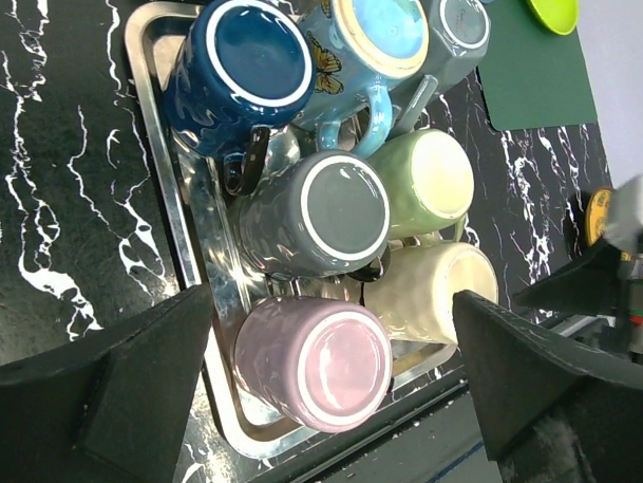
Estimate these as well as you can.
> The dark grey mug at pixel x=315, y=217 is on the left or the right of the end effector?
Left
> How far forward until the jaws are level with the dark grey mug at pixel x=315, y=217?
9.9 cm
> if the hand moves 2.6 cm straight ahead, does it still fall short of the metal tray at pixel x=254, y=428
No
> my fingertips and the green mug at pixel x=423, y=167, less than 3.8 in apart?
No
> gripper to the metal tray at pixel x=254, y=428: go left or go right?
Left
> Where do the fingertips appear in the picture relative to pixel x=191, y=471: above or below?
Above
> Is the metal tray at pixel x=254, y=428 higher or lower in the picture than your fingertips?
Lower
